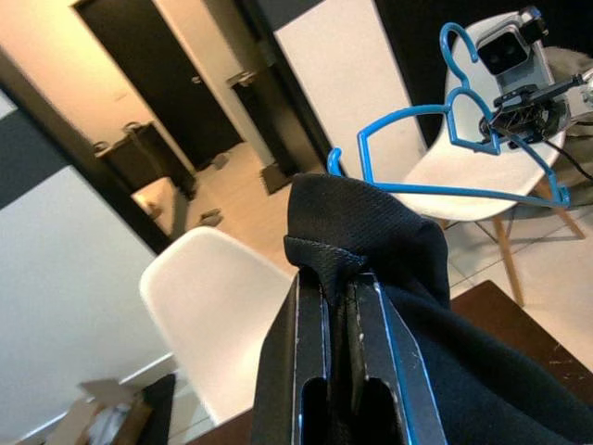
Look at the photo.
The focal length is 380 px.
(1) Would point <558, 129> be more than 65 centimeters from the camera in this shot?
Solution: no
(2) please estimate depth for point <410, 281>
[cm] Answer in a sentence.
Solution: In camera coordinates, point <410, 281> has a depth of 10.7 centimeters.
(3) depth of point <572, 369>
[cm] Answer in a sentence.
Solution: The camera sees point <572, 369> at a depth of 42.8 centimeters.
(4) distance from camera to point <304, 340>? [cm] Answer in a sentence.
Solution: Point <304, 340> has a depth from the camera of 7.5 centimeters.
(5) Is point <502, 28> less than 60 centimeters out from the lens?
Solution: yes
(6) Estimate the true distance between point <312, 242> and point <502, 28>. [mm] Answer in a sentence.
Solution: The segment joining point <312, 242> and point <502, 28> has a length of 422 millimeters.
